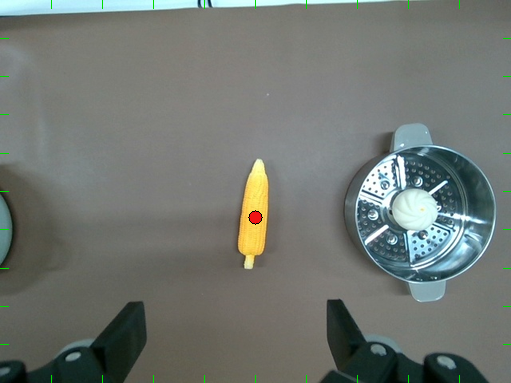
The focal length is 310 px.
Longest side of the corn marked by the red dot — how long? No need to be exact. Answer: ~21 cm
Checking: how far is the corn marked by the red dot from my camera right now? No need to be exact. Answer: ~57 cm
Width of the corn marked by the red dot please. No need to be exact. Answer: ~5 cm
